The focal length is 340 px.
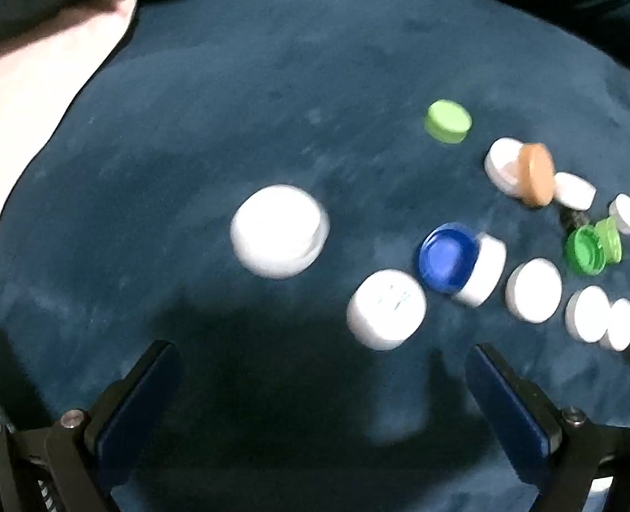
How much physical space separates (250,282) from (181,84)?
156 millimetres

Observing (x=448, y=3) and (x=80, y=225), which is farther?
(x=448, y=3)

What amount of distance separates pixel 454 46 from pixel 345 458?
0.317 metres

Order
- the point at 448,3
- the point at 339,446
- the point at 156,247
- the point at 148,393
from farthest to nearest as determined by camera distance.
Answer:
the point at 448,3 → the point at 156,247 → the point at 339,446 → the point at 148,393

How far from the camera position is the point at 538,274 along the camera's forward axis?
146 mm

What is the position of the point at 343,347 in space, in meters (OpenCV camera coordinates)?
(0.012, 0.040, 0.145)

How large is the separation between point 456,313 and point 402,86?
0.163m

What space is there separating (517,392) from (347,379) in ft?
0.252

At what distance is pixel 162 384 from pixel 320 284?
0.271ft

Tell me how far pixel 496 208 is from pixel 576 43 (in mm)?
381

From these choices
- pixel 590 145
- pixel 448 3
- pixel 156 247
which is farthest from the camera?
pixel 448 3

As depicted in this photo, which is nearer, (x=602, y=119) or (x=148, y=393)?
(x=148, y=393)

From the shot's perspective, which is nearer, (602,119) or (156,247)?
(156,247)

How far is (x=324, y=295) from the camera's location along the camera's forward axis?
153mm

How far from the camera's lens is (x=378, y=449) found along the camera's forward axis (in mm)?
129

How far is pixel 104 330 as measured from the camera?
13.8 centimetres

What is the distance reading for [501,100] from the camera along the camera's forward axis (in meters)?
0.225

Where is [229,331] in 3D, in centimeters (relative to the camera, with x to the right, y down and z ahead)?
(-3.7, 3.3, 14.4)

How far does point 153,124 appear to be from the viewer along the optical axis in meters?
0.190

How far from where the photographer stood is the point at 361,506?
12.0 cm

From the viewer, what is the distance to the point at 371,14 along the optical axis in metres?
0.254

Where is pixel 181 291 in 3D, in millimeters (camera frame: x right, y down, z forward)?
(-61, 16, 148)

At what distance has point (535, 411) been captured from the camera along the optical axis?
67mm
